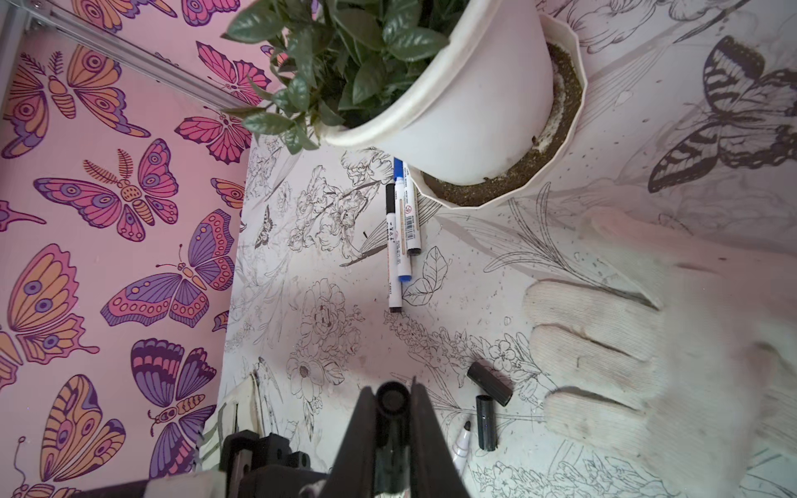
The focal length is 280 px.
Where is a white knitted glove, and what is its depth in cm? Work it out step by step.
Position in the image: (676, 379)
Edges: (638, 461), (697, 238)
Size in the image = sqrt((697 - 638)^2 + (461 - 238)^2) = 231 px
Actual size: about 12.6 cm
Distance from the camera = focal length * actual size / size in the image = 280 * 12.6 / 231 = 15.3 cm
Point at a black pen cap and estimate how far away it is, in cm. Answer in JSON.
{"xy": [480, 374], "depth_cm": 22.6}
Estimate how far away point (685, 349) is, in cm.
15.4
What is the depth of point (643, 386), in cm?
16.4
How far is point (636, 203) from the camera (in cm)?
18.4
